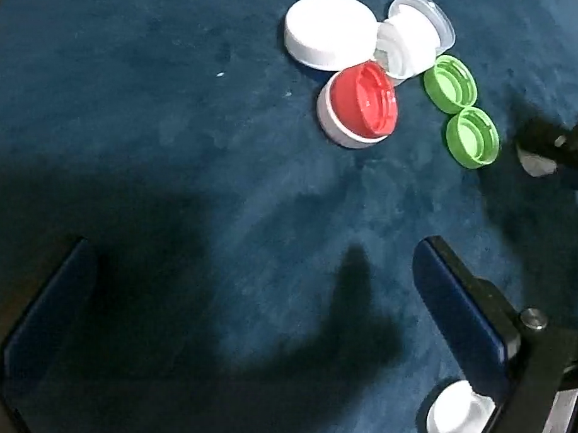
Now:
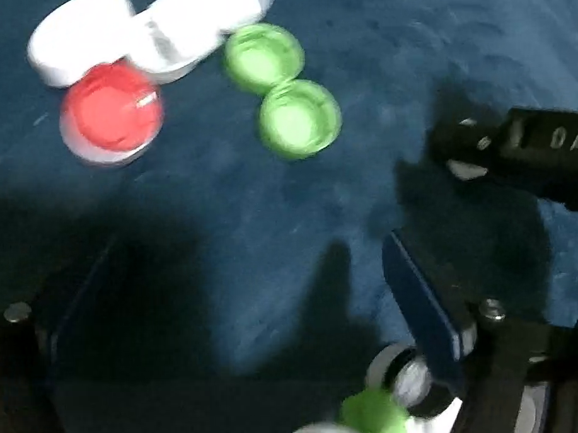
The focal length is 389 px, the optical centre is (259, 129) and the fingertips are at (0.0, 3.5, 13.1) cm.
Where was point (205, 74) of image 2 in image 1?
[410, 87]
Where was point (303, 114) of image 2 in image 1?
[477, 134]
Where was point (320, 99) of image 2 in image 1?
[487, 125]
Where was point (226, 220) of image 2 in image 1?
[422, 206]
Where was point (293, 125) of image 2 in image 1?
[471, 141]
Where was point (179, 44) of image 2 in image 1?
[399, 58]
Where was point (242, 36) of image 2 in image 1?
[439, 62]
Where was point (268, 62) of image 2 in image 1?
[455, 88]
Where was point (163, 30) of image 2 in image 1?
[385, 43]
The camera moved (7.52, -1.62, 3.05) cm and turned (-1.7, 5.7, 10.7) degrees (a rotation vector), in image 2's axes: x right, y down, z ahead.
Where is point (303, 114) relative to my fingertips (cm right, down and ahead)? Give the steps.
In image 1: (477, 134)
Lens distortion: too large to triangulate
Estimated depth ≈ 16.0 cm
Right of the camera = (x - centre x) · depth / focal length = (303 - 259) · 16.0 / 389 = 1.8 cm
Down from the camera = (y - centre y) · depth / focal length = (114 - 129) · 16.0 / 389 = -0.6 cm
Offset = (right, down, depth) - fingertips = (1.8, -0.6, 16.0) - (0.0, 3.5, 13.1) = (1.8, -4.1, 2.9) cm
Would closing now pinch that exact spot? no
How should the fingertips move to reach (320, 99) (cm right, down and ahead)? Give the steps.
In image 1: (487, 125)
Lens distortion: too large to triangulate
Estimated depth ≈ 16.3 cm
Right of the camera = (x - centre x) · depth / focal length = (320 - 259) · 16.3 / 389 = 2.6 cm
Down from the camera = (y - centre y) · depth / focal length = (99 - 129) · 16.3 / 389 = -1.3 cm
Offset = (right, down, depth) - fingertips = (2.6, -1.3, 16.3) - (0.0, 3.5, 13.1) = (2.6, -4.8, 3.2) cm
Would closing now pinch that exact spot? no
